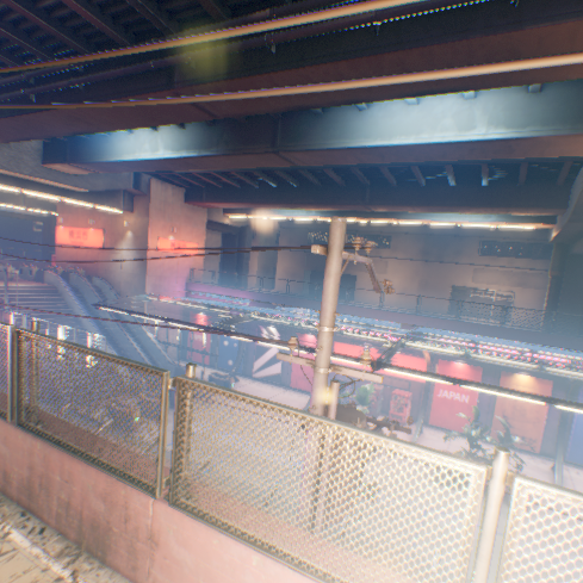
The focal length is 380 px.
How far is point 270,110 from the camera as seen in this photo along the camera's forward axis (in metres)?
11.8

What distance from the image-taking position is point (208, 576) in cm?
312

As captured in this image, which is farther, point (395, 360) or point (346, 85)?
point (395, 360)

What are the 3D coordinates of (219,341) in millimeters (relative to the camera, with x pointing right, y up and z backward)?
(-6075, -4363, -32455)

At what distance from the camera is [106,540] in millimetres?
3781

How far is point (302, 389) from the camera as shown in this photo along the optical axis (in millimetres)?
28591

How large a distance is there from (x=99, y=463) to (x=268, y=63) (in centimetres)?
939

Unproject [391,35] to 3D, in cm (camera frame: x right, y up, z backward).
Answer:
(206, 521, -821)

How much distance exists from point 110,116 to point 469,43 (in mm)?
11625

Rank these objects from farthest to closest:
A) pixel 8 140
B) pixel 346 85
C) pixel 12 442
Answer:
1. pixel 8 140
2. pixel 12 442
3. pixel 346 85

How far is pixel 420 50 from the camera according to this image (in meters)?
8.00

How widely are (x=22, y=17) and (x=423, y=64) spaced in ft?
36.9

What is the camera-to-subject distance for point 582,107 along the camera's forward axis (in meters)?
11.0

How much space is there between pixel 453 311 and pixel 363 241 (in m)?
14.0

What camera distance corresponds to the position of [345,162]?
642 inches

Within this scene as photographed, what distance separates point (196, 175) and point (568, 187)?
77.2 ft

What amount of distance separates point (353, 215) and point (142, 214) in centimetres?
1686

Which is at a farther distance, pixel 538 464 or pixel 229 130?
pixel 538 464

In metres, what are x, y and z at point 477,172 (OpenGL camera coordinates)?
(10.11, 6.39, -21.05)

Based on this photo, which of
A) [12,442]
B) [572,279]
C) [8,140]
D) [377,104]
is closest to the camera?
[12,442]

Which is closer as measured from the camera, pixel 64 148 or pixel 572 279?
pixel 64 148

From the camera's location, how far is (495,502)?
2172mm

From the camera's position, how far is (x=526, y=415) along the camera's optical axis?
21395 mm
